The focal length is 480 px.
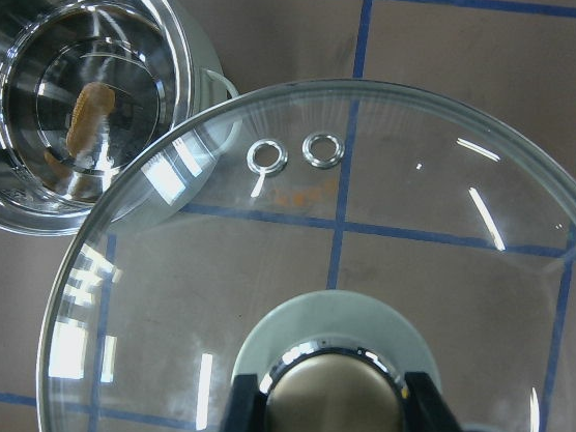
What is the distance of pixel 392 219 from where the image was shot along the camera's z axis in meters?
0.471

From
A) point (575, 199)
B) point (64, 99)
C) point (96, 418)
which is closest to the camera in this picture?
point (575, 199)

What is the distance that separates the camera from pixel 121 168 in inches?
18.50

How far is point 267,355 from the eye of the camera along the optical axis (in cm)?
15.8

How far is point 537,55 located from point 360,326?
43.4 centimetres

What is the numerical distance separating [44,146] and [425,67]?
386mm

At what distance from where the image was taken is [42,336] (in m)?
0.204

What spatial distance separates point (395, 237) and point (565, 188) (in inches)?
11.76

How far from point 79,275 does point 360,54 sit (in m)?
0.376

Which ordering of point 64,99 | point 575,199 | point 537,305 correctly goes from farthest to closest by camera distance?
point 64,99 > point 537,305 > point 575,199

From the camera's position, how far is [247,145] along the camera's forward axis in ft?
0.730

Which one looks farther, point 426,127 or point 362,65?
point 362,65

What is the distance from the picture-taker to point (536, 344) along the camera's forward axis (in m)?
0.410

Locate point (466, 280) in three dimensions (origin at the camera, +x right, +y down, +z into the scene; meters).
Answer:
(0.172, 0.062, 0.458)

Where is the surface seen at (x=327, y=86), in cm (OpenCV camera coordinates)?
(1.7, -5.4, 20.0)

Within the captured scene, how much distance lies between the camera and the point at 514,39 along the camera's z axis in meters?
0.474

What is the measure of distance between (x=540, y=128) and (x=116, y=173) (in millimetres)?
423

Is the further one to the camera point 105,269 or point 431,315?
point 431,315

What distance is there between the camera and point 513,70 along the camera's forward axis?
47.5 cm

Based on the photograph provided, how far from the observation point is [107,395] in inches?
8.76

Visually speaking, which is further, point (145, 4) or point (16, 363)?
point (16, 363)

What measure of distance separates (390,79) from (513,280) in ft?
0.754

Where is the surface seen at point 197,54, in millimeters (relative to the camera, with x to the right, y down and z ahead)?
(-73, -130, 387)
